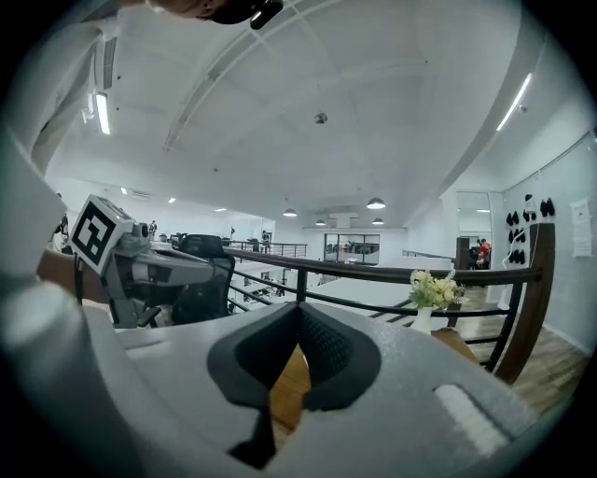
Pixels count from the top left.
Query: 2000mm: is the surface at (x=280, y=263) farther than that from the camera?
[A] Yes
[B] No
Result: B
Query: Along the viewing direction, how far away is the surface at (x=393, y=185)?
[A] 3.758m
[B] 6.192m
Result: A
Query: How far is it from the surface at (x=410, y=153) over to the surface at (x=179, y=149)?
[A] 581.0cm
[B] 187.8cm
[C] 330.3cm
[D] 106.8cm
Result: A
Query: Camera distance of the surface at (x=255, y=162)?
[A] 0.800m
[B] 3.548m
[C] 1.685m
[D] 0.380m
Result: B
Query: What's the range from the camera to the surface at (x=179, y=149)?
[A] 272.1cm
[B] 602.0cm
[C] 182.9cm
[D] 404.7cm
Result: A
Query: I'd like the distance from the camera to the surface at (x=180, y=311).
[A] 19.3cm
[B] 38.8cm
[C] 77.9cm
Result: C
